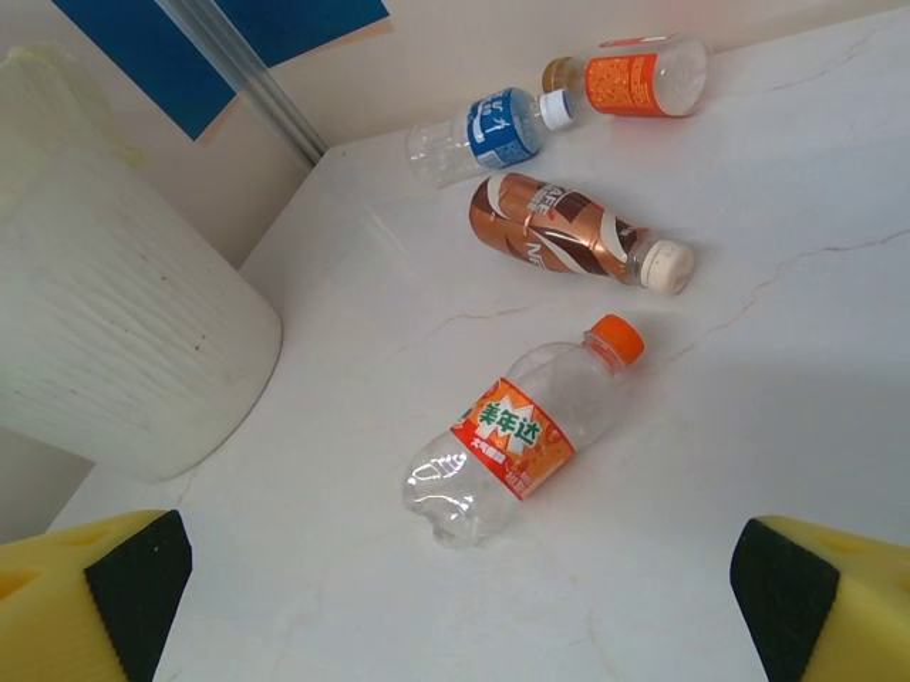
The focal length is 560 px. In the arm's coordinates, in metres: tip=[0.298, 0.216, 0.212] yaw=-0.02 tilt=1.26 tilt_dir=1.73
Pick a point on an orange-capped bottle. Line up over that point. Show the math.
Orange-capped bottle: at (633, 77)
Going straight down, the gripper lands: below the picture
Gap right in the picture ≈ 0.075 m
Gap up in the picture ≈ 0.401 m
Picture right, in the arm's axes = (cos(yaw), sin(yaw)) = (cos(-0.02), sin(-0.02)) = (1.000, -0.020)
Picture up, in the arm's axes = (-sin(yaw), cos(yaw)) = (0.020, 1.000)
Move = gap right · picture right + gap up · picture up = 0.075 · (1.000, -0.020) + 0.401 · (0.020, 1.000) = (0.083, 0.400) m
Target = tip + move = (0.298, 0.216) + (0.083, 0.400) = (0.381, 0.616) m
Distance to move = √(0.083² + 0.400²) = 0.409 m
Already lined up (within 0.02 m)? 0.409 ≥ 0.02, so no
